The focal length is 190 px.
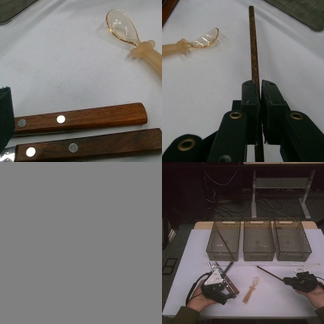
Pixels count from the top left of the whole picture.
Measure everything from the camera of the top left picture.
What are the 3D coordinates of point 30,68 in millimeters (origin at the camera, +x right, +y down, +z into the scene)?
(-46, -11, 172)

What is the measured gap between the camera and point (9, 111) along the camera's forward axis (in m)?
0.082

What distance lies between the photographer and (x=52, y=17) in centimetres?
21.9

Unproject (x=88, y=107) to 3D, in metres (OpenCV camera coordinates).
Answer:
(0.006, 0.021, 0.147)

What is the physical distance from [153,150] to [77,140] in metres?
0.050

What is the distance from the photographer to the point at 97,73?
0.168 metres

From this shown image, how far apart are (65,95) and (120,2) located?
15.7cm

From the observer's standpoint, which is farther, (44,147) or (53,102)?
(53,102)

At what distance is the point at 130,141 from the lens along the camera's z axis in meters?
0.119

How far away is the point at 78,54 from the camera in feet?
0.599

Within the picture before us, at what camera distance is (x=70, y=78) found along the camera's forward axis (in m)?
0.164

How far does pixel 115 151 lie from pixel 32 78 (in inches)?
3.66

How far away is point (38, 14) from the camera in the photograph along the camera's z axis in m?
0.222

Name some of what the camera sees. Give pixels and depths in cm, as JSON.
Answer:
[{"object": "small spoon", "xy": [155, 63], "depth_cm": 16.2}]

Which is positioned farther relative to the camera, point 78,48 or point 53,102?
point 78,48

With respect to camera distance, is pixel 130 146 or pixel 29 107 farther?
pixel 29 107

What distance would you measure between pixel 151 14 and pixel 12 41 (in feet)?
0.541

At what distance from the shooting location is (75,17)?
22.0cm
